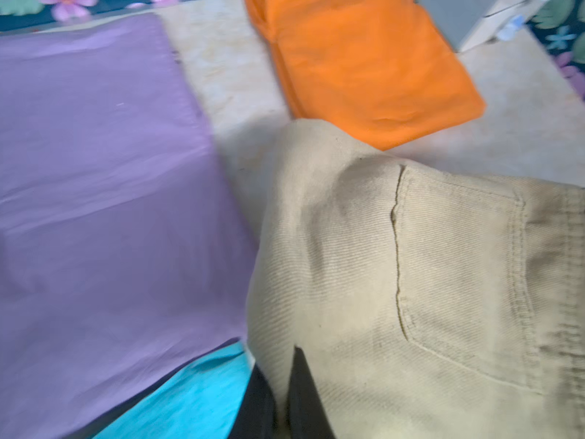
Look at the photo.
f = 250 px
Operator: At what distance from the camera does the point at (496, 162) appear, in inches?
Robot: 13.9 inches from the camera.
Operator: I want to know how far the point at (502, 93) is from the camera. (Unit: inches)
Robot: Its depth is about 15.6 inches.
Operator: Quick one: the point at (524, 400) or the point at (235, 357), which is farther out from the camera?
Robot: The point at (235, 357) sits farther back.
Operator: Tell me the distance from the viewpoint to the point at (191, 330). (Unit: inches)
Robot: Its depth is about 8.6 inches.
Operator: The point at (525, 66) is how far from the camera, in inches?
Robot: The camera is 16.7 inches from the point at (525, 66).
